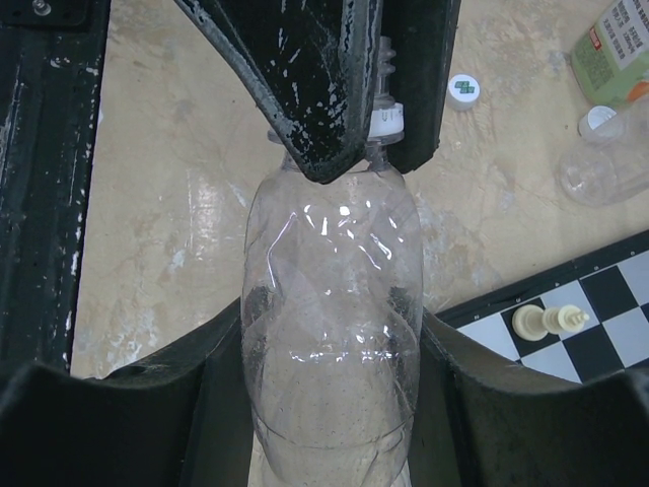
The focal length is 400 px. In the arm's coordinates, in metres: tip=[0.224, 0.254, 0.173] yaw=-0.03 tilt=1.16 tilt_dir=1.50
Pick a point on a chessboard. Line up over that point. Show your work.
Chessboard: at (604, 281)
Where the gripper would land: (328, 297)
Error right in the image ≈ 0.227 m
Error up in the image ≈ 0.037 m
Image right, in the arm's axes = (cos(yaw), sin(yaw)) = (cos(-0.03), sin(-0.03)) = (1.000, -0.030)
Image up, in the arm's axes = (-sin(yaw), cos(yaw)) = (0.030, 1.000)
Move = error right × image right + error up × image up = 0.227 × (1.000, -0.030) + 0.037 × (0.030, 1.000) = (0.228, 0.030) m
Goal = tip + move = (0.224, 0.254) + (0.228, 0.030) = (0.452, 0.284) m
Distance to move = √(0.228² + 0.030²) = 0.230 m
Already lined up (within 0.02 m)? 0.230 ≥ 0.02, so no
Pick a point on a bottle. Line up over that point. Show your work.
Bottle: at (332, 293)
Where the gripper would land: (328, 297)
Error right in the image ≈ -0.004 m
Error up in the image ≈ -0.009 m
Image right, in the arm's axes = (cos(yaw), sin(yaw)) = (cos(-0.03), sin(-0.03)) = (1.000, -0.030)
Image up, in the arm's axes = (-sin(yaw), cos(yaw)) = (0.030, 1.000)
Move = error right × image right + error up × image up = -0.004 × (1.000, -0.030) + (-0.009) × (0.030, 1.000) = (-0.004, -0.009) m
Goal = tip + move = (0.224, 0.254) + (-0.004, -0.009) = (0.220, 0.245) m
Distance to move = √((-0.004)² + (-0.009)²) = 0.010 m
Already lined up (within 0.02 m)? 0.010 < 0.02, so yes
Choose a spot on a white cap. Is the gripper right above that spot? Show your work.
White cap: at (462, 93)
Where the gripper would land: (328, 297)
Error right in the image ≈ 0.130 m
Error up in the image ≈ 0.205 m
Image right, in the arm's axes = (cos(yaw), sin(yaw)) = (cos(-0.03), sin(-0.03)) = (1.000, -0.030)
Image up, in the arm's axes = (-sin(yaw), cos(yaw)) = (0.030, 1.000)
Move = error right × image right + error up × image up = 0.130 × (1.000, -0.030) + 0.205 × (0.030, 1.000) = (0.136, 0.201) m
Goal = tip + move = (0.224, 0.254) + (0.136, 0.201) = (0.360, 0.455) m
Distance to move = √(0.136² + 0.201²) = 0.243 m
Lined up (within 0.02 m)? 0.243 ≥ 0.02, so no
